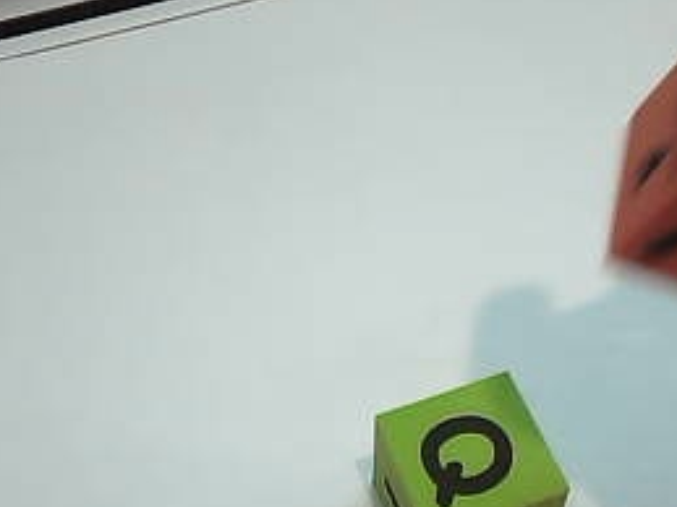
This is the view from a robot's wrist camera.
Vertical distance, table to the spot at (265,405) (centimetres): 0.0
